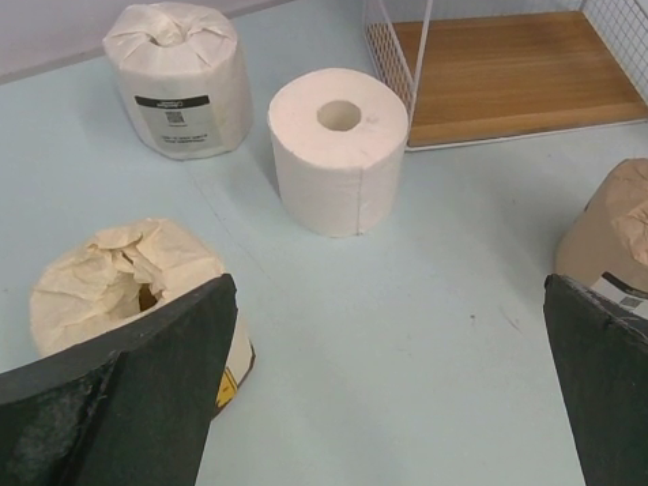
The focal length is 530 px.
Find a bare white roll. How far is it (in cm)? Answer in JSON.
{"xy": [336, 123], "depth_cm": 44.9}
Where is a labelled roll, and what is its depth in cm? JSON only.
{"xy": [134, 267], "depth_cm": 32.4}
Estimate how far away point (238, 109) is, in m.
0.500
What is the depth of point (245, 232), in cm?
47.6
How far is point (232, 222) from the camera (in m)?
0.480
